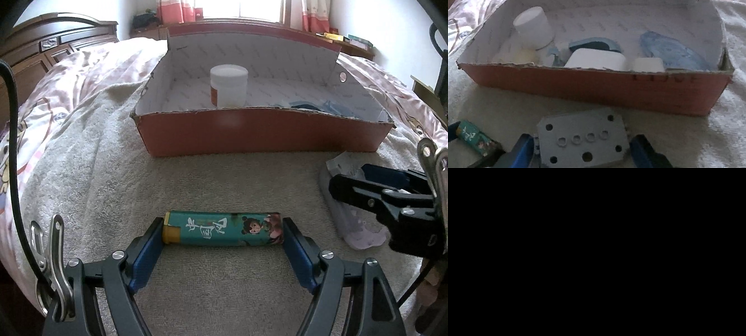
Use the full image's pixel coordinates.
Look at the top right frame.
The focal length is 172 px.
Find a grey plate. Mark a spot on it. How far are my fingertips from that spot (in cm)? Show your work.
Where the fingertips would meet: pixel (583, 139), depth ≈ 12.9 cm
Grey plate: pixel (582, 144), depth ≈ 11.2 cm
Forward = object depth - fingertip depth = 11.2 - 12.9 = -1.7 cm
Right of the fingertips ≈ -0.1 cm
Down from the fingertips ≈ -0.2 cm
Straight-line distance = √(forward² + right² + down²) = √((-1.7)² + (-0.1)² + (-0.2)²) = 1.7 cm
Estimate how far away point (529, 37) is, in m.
0.193
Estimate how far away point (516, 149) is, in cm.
9.6
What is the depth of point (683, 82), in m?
0.088
